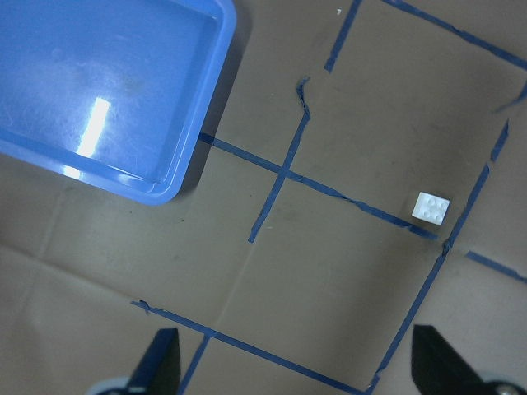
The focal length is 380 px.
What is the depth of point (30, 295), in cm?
51.0
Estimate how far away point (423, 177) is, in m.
0.487
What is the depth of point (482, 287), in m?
0.509
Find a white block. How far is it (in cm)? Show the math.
Position in the image: (431, 207)
Opposite edges: (426, 221), (434, 196)
Span in pixels = √((434 − 426)² + (221 − 196)²) = 26 px
Actual span ≈ 3.3 cm
Depth = focal length × actual span / span in pixels = 380 × 3.3 / 26 = 48.2 cm
